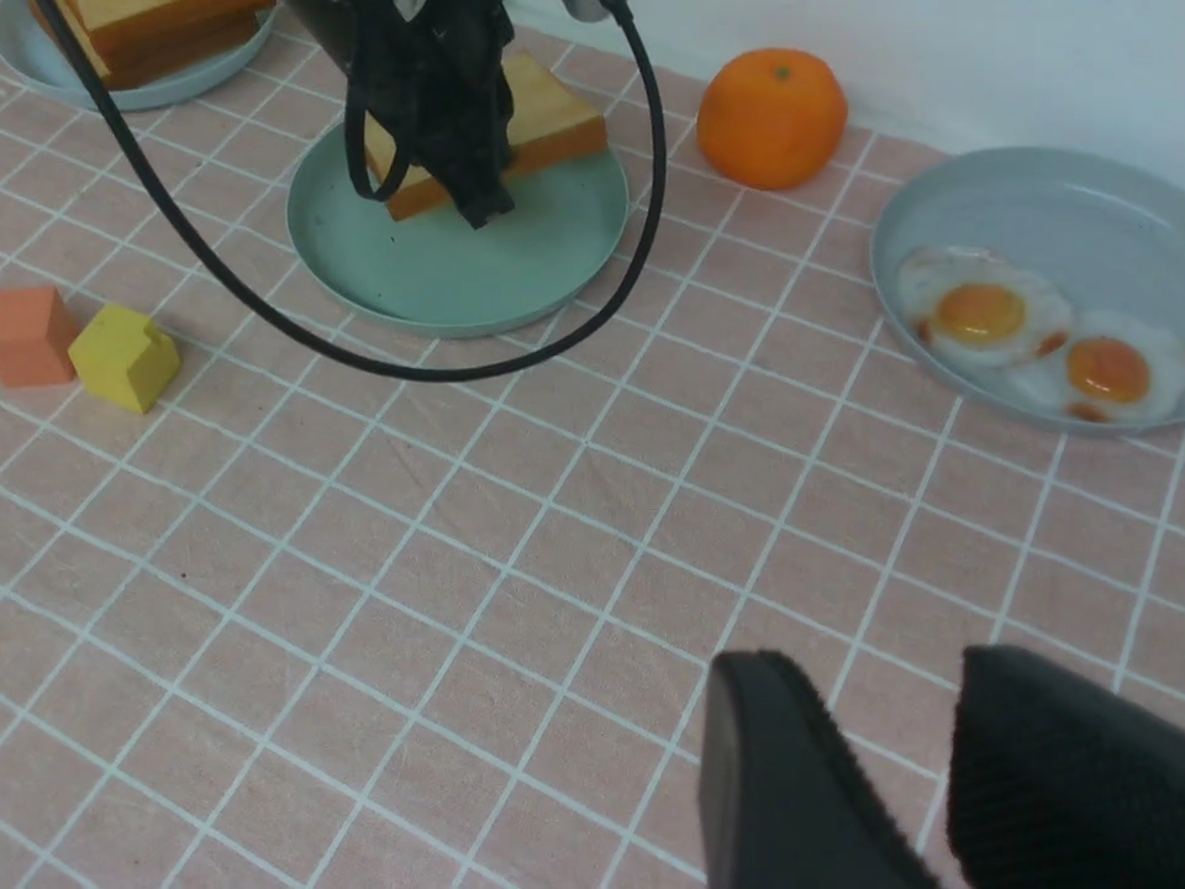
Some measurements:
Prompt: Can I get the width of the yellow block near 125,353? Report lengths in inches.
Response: 1.9

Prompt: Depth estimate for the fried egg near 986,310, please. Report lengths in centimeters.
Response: 54.7

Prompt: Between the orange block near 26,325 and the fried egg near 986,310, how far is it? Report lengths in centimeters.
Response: 47.0

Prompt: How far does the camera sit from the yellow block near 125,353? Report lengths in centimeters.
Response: 54.2

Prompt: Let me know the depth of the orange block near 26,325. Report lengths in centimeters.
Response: 55.6

